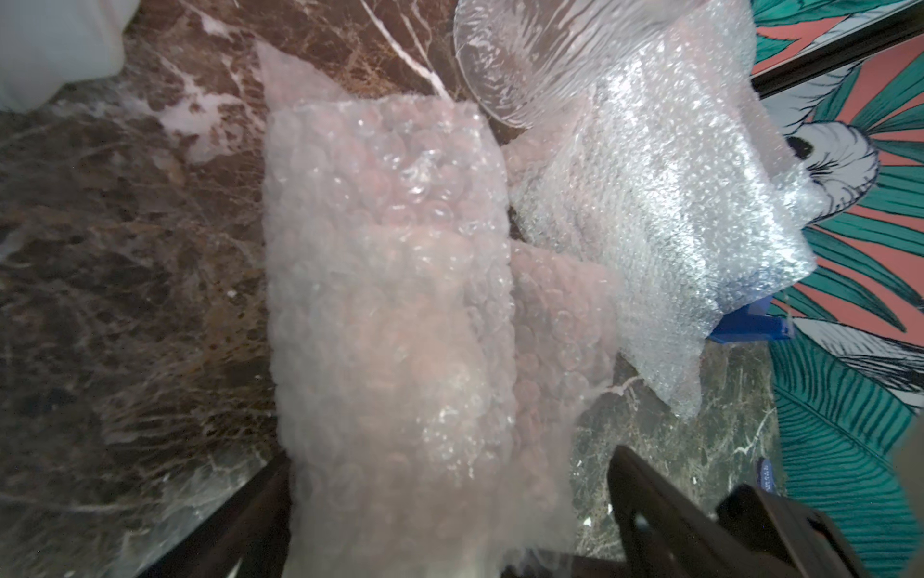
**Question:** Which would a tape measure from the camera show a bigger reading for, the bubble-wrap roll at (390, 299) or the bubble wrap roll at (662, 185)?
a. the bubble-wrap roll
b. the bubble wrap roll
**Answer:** b.

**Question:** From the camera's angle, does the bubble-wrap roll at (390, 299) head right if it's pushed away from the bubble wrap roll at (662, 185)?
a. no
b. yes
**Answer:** a.

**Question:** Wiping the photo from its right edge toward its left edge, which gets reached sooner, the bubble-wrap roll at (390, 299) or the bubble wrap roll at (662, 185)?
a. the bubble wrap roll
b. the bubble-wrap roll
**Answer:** a.

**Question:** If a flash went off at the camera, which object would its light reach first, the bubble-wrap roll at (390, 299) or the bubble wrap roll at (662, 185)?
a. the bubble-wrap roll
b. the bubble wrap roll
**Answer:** a.

